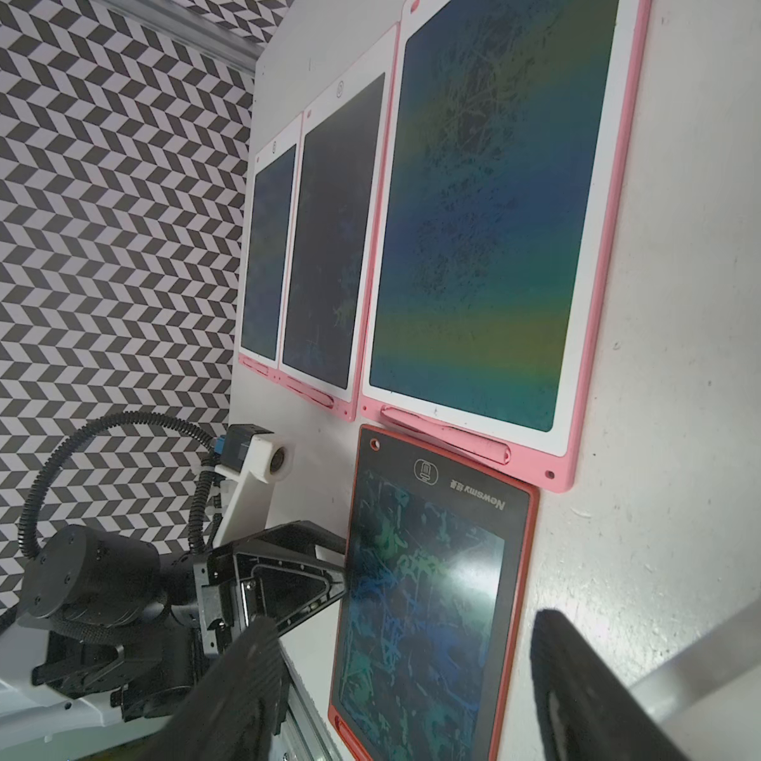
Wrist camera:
Could you tell me how far to the left or right the tablet at column 442, row 516 is from the fingers, in centimetres? Answer: Right: 4.6 centimeters.
Tell me how much farther the gripper must advance to line up with the tablet at column 442, row 516. Use centimetres. Answer: 12.9 centimeters.
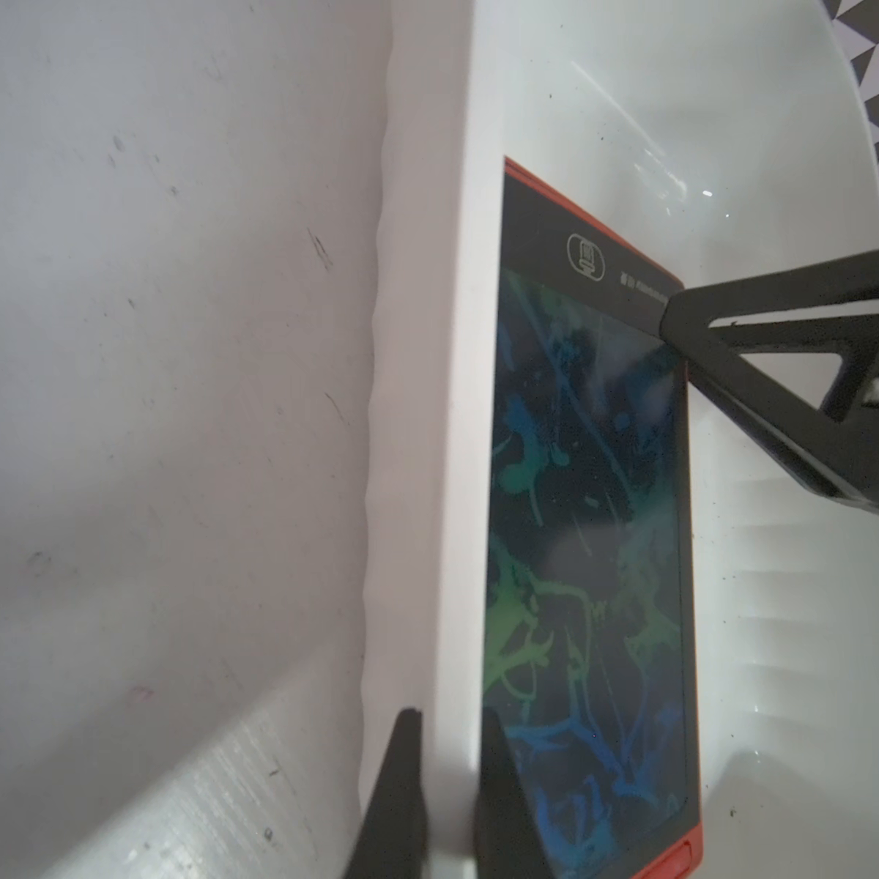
Could you tell me how far to the left or right the tablet is from the fingers, in centimetres? Answer: Right: 5.1 centimeters.
Tell me how much farther the gripper must advance to line up with the tablet. Use centimetres. Answer: 4.7 centimeters.
